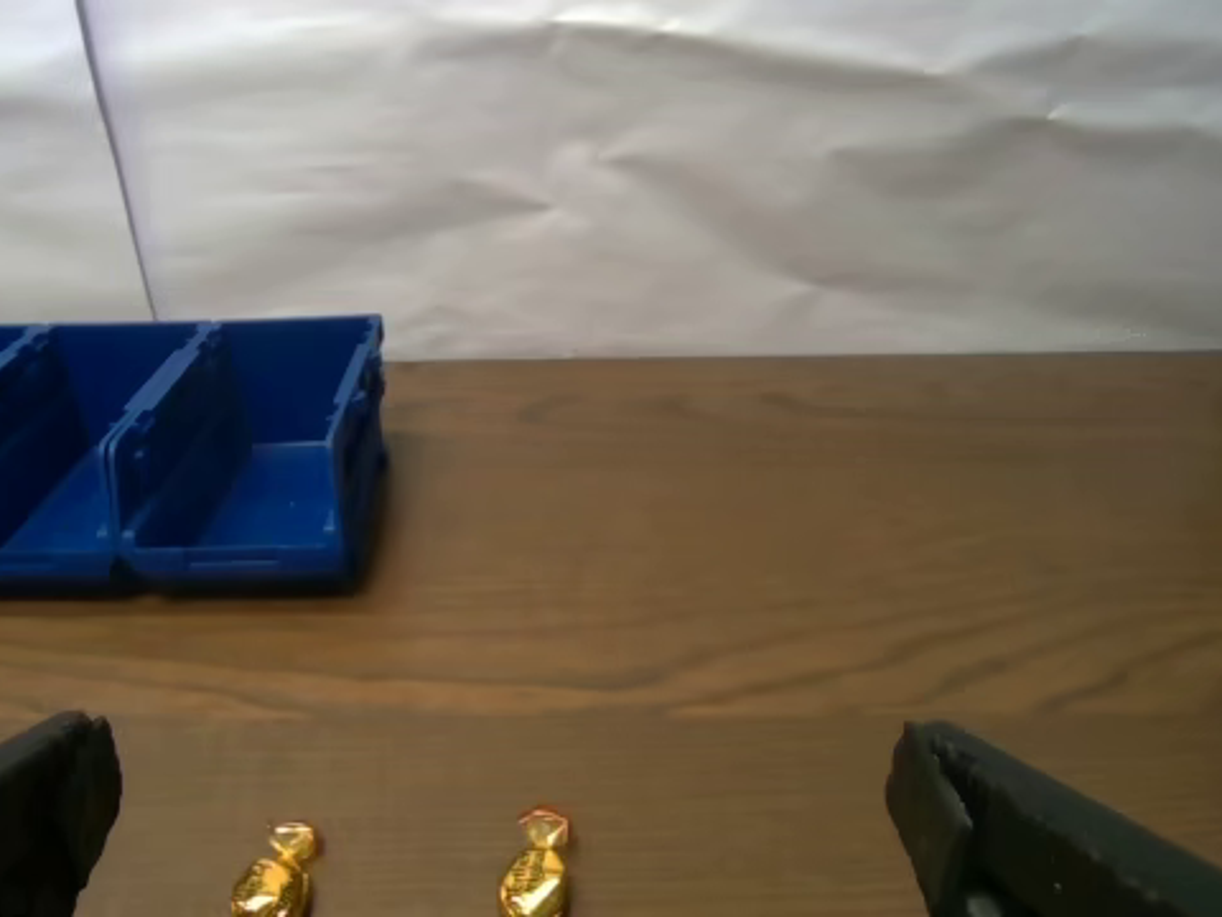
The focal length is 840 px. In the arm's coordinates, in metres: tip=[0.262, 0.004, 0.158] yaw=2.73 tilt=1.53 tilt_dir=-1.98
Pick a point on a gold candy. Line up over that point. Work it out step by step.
Gold candy: pixel (266, 877)
Spot straight below the gripper: below the picture
Offset right in the picture ~ -0.084 m
Offset up in the picture ~ 0.088 m
Picture right, in the arm's axes = (cos(yaw), sin(yaw)) = (cos(2.73), sin(2.73)) = (-0.916, 0.400)
Picture up, in the arm's axes = (-sin(yaw), cos(yaw)) = (-0.400, -0.916)
Move = offset right * picture right + offset up * picture up = -0.084 * (-0.916, 0.400) + 0.088 * (-0.400, -0.916) = (0.042, -0.114) m
New position = tip + move = (0.262, 0.004) + (0.042, -0.114) = (0.304, -0.110) m
Distance to move = sqrt(0.042**2 + (-0.114)**2) = 0.121 m
Lined up before moving (within 0.02 m)? 0.121 >= 0.02, so no
